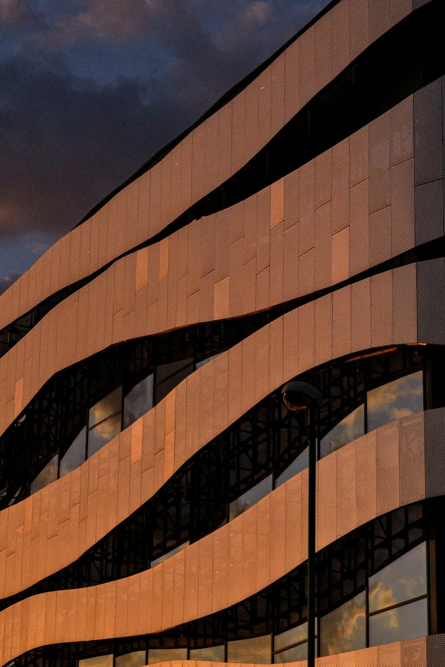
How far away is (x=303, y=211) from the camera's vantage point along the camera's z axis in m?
33.7

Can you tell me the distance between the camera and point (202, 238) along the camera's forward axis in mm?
38177

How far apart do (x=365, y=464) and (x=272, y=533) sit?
4.00 meters

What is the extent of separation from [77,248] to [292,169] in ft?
40.2

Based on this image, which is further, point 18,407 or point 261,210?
point 18,407

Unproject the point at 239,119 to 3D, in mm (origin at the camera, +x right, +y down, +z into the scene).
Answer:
(517, -6491, 37758)

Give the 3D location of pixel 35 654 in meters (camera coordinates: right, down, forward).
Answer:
(-6.68, 11.45, 43.72)

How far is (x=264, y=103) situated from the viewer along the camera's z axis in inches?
1446

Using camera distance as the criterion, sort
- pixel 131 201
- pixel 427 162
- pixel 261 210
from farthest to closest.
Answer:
1. pixel 131 201
2. pixel 261 210
3. pixel 427 162

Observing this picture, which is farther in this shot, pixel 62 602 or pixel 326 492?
pixel 62 602

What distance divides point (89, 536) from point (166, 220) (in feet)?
34.9

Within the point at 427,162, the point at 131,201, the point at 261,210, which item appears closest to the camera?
the point at 427,162

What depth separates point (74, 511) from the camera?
41783 mm

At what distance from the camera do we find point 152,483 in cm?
3771

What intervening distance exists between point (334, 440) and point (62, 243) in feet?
61.5

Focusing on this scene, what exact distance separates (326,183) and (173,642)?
14.3 meters

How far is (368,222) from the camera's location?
31.2 meters

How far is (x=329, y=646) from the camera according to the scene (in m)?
30.3

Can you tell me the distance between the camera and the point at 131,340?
40.8 meters

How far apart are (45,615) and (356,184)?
19.3m

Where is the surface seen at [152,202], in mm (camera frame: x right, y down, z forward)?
(-2338, -4351, 41377)

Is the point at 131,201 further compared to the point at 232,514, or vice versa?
the point at 131,201

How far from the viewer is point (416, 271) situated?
1157 inches
